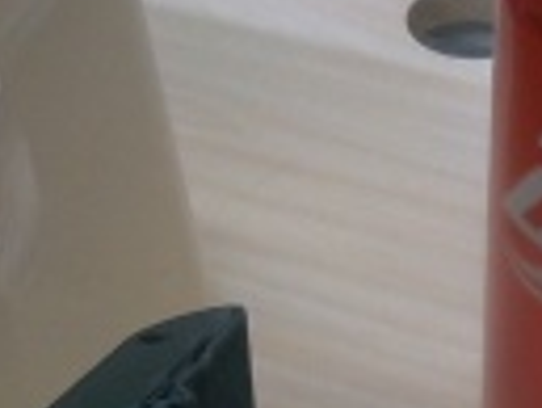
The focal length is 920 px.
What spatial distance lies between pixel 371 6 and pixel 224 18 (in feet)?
0.182

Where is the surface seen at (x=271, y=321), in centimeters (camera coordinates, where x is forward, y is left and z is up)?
(26.4, -0.1, -3.3)

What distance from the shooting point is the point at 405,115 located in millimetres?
318

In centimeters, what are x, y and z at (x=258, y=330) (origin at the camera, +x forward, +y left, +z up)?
(26.3, 0.3, -3.5)

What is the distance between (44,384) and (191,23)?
201mm

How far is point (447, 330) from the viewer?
0.252 meters

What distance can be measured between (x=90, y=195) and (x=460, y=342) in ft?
0.356

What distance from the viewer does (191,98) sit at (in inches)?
13.30

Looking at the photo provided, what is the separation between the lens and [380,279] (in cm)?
26.8

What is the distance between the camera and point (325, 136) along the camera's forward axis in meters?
0.315

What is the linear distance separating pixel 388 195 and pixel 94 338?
0.114m

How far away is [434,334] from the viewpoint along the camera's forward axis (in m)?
0.252

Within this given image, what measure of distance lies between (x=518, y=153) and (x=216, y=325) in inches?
2.36

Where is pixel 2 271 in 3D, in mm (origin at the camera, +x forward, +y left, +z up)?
(176, 45, -12)

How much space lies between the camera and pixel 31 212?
0.587 feet

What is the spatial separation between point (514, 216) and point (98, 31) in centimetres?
8.8

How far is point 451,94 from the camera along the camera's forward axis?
322mm

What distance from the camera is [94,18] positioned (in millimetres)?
183
